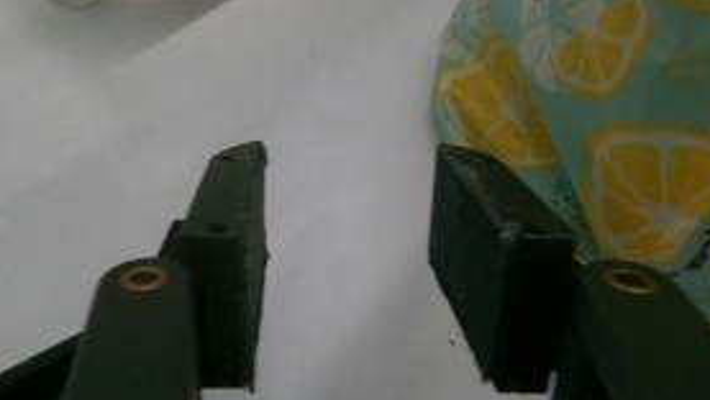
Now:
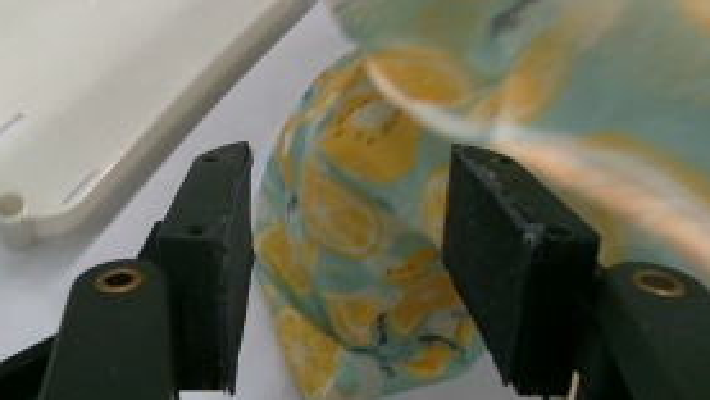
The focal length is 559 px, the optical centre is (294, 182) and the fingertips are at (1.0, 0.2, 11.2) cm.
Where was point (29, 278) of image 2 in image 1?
[83, 55]
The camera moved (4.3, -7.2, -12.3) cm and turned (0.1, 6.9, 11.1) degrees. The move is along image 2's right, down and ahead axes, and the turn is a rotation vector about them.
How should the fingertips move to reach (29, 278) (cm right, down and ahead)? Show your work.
Same point in image 1: (83, 55)
Lens distortion: small
Without the rotation = (83, 55) rotated by (-0.1, -6.9, -11.1) degrees = (-20, 101)
Parallax in y = 101 - 278 = -177 px
Pixels from centre = 101 - 182 = -81 px
Depth = (focal length * move down - pixels from centre * move ahead) / parallax = (559 * (-7.2) - (-81) * (-12.3)) / (-177) = (-4024.8 - 996.3) / (-177) = -5021.1 / (-177) = 28.4 cm
Right of the camera = (x - centre x) * depth / focal length = (29 - 294) * 28.4 / 559 = -13.5 cm
Down from the camera = (y - centre y) * depth / focal length = (278 - 182) * 28.4 / 559 = 4.9 cm
From the fingertips = (right, down, depth) - fingertips = (-13.5, 4.9, 28.4) - (1.0, 0.2, 11.2) = (-14.5, 4.7, 17.2) cm
Between the fingers? no
